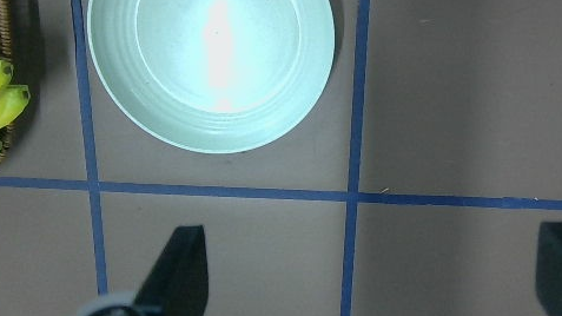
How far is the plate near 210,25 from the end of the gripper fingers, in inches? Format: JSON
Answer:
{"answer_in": 13.0}
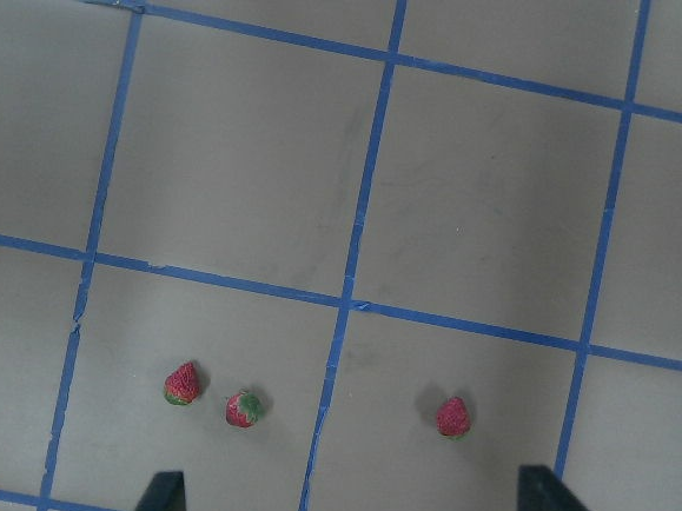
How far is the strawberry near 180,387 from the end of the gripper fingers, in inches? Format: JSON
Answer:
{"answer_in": 14.3}
